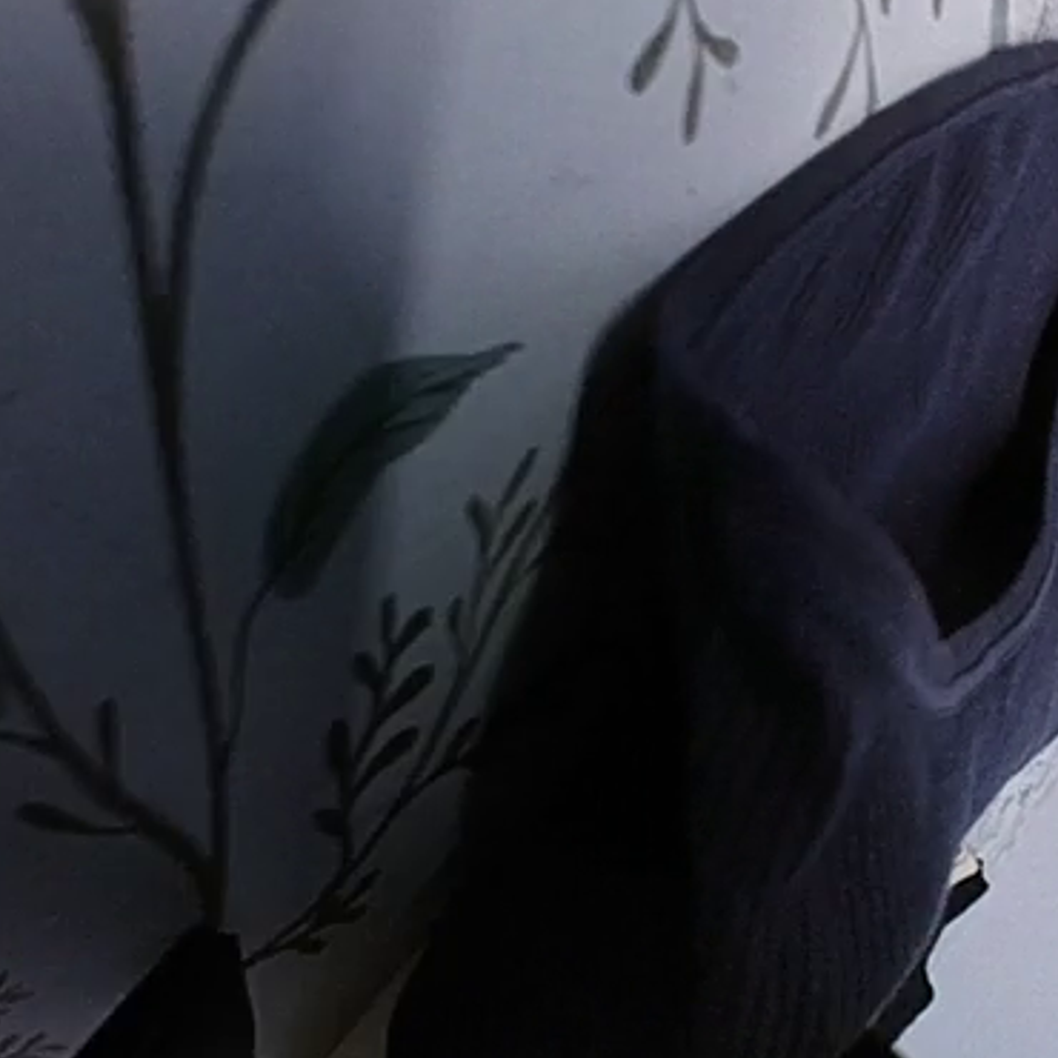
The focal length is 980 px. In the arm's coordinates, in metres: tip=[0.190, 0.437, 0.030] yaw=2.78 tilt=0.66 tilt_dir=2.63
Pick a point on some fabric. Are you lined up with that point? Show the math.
Fabric: at (842, 564)
Going straight down, the gripper lands at: (382, 868)
Error right in the image ≈ 0.025 m
Error up in the image ≈ 0.049 m
Image right, in the arm's axes = (cos(yaw), sin(yaw)) = (cos(2.78), sin(2.78)) = (-0.935, 0.354)
Image up, in the arm's axes = (-sin(yaw), cos(yaw)) = (-0.354, -0.935)
Move = error right × image right + error up × image up = 0.025 × (-0.935, 0.354) + 0.049 × (-0.354, -0.935) = (-0.041, -0.037) m
Goal = tip + move = (0.190, 0.437) + (-0.041, -0.037) = (0.149, 0.400) m
Distance to move = √((-0.041)² + (-0.037)²) = 0.055 m
Lined up (within 0.02 m)? 0.055 ≥ 0.02, so no
